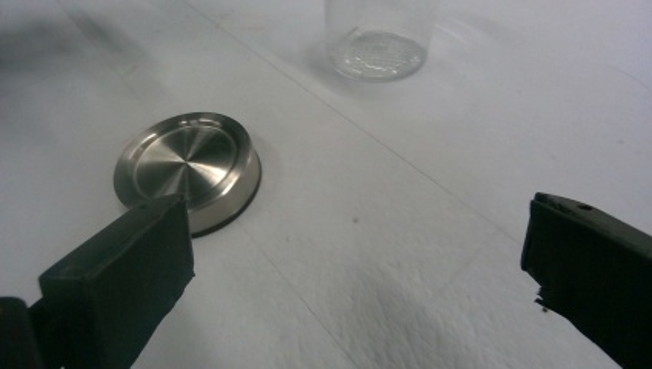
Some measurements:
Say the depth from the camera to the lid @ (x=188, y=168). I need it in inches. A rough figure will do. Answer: The lid @ (x=188, y=168) sits about 7 in away.
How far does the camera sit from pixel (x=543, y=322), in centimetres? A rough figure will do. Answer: 14 cm.
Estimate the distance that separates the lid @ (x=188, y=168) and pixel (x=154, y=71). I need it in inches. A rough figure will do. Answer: Somewhere around 5 in.
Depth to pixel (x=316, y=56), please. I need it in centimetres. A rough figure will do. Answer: About 26 cm.
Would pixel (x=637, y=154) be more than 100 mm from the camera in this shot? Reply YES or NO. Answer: YES.
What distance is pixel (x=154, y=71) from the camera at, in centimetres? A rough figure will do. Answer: I'd say 25 cm.
